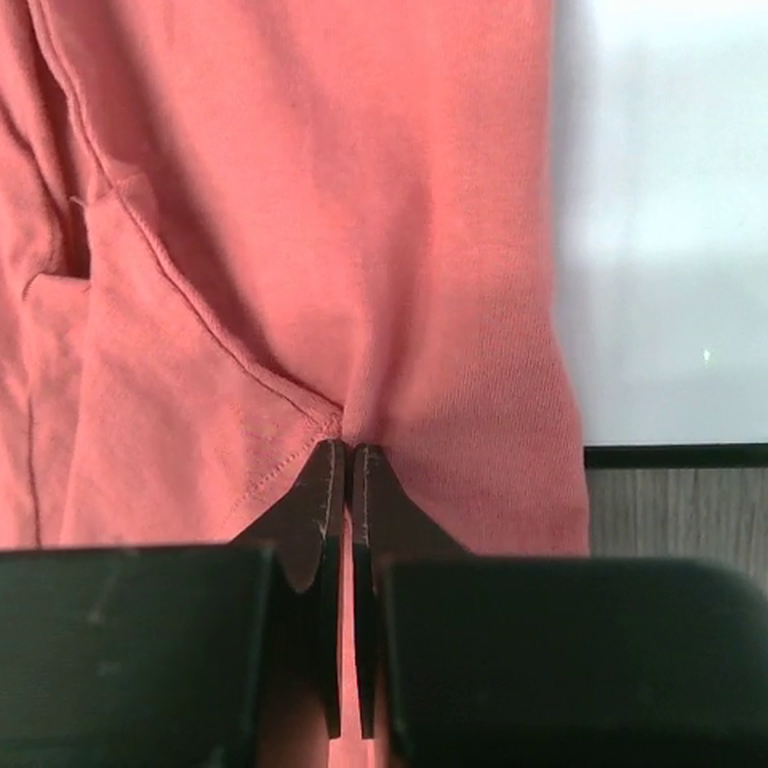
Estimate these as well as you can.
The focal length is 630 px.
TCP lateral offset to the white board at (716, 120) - right: 72 millimeters
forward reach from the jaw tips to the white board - 36 millimeters
